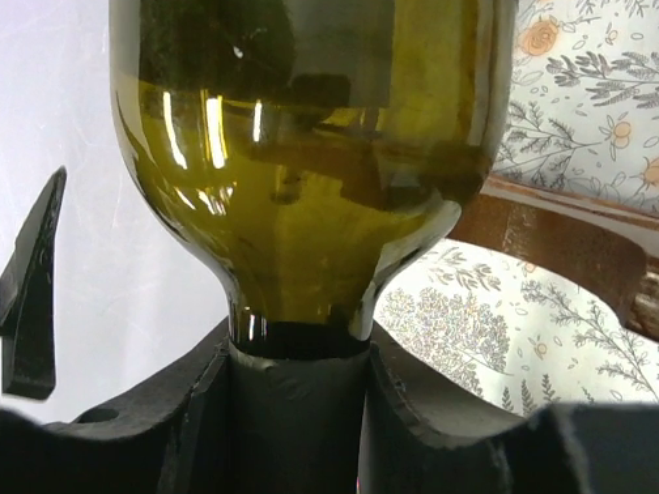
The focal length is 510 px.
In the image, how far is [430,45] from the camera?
0.09 meters

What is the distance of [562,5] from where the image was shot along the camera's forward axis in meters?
0.40

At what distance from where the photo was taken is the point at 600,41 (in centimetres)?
37.1

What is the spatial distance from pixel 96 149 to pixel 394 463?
610 millimetres

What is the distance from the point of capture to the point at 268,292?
100mm

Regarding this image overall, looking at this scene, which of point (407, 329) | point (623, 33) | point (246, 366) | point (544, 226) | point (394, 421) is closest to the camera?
point (394, 421)

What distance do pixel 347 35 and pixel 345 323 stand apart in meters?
0.06

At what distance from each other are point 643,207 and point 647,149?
3.7 cm

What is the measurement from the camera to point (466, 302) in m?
0.45

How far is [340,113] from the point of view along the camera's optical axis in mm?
85

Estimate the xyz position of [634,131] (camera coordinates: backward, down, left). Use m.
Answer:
(-0.349, -0.077, -0.202)

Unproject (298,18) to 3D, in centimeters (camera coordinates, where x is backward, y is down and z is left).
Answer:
(-8.0, -3.5, 0.5)

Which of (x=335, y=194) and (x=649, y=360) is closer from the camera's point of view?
(x=335, y=194)

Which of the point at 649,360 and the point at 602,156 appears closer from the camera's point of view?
the point at 649,360

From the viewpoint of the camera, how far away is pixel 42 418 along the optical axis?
0.67 metres

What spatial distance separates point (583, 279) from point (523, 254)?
0.071ft

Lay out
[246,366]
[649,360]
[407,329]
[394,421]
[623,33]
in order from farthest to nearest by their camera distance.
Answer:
[407,329] → [623,33] → [649,360] → [246,366] → [394,421]

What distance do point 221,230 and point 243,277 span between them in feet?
0.04

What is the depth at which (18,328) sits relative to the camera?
235mm

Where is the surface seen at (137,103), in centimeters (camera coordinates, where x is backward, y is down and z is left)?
(-9.1, -2.6, 3.5)

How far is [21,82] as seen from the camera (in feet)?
1.75

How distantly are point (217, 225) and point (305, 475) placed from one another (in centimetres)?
5.5

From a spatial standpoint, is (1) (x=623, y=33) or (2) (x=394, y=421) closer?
(2) (x=394, y=421)
